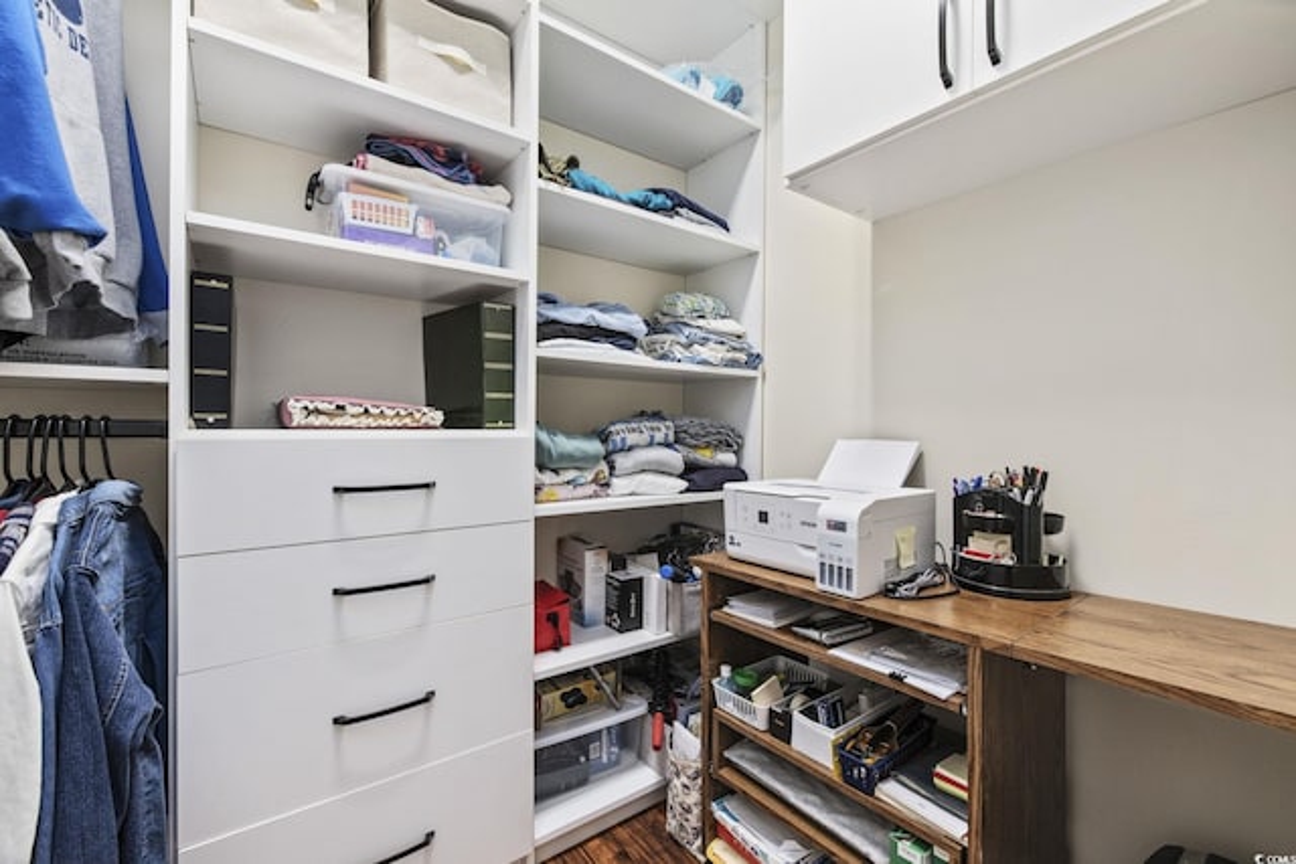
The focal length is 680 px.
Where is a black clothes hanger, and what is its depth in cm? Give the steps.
Pixel: (31, 452)
Edges: (35, 502), (41, 415)
Span in pixels = √((41 − 35)² + (502 − 415)²) = 87 px
Actual span ≈ 13.5 cm
Distance from the camera = focal length × actual span / span in pixels = 680 × 13.5 / 87 = 105.5 cm
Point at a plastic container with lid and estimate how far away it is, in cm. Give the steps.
Pixel: (410, 215)
Edges: (314, 191), (503, 237)
Span in pixels = √((503 − 314)² + (237 − 191)²) = 195 px
Actual span ≈ 36.6 cm
Distance from the camera = focal length × actual span / span in pixels = 680 × 36.6 / 195 = 127.6 cm
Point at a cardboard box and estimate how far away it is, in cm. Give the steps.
Pixel: (584, 577)
Edges: (578, 535), (592, 626)
Span in pixels = √((592 − 578)² + (626 − 535)²) = 92 px
Actual span ≈ 22.5 cm
Distance from the camera = focal length × actual span / span in pixels = 680 × 22.5 / 92 = 166.3 cm
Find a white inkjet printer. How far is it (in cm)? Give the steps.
Pixel: (839, 521)
Edges: (725, 531), (934, 510)
Span in pixels = √((934 − 725)² + (531 − 510)²) = 210 px
Actual span ≈ 38.9 cm
Distance from the camera = focal length × actual span / span in pixels = 680 × 38.9 / 210 = 126.0 cm
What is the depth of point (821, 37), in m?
1.244
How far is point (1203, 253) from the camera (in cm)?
109.7
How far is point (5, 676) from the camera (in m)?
0.763
